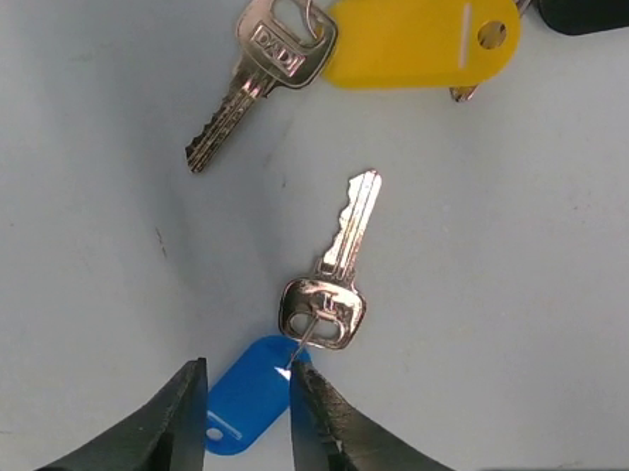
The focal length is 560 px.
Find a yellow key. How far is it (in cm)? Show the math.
Position in the image: (441, 36)
Endpoints: (336, 42), (519, 32)
Apparent span = sqrt((519 - 336)**2 + (42 - 32)**2) = 183 px
Actual span ~ 4.4 cm
Distance = focal length * actual span / apparent span = 560 * 4.4 / 183 = 13.5 cm
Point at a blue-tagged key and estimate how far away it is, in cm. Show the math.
Position in the image: (250, 396)
Endpoints: (227, 372), (277, 418)
Apparent span = sqrt((277 - 227)**2 + (418 - 372)**2) = 68 px
Actual span ~ 2.2 cm
Distance = focal length * actual span / apparent span = 560 * 2.2 / 68 = 18.1 cm
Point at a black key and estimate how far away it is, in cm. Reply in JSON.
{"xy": [580, 0], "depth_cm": 13.3}
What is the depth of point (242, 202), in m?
0.162
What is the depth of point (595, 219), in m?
0.154
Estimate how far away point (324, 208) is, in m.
0.160
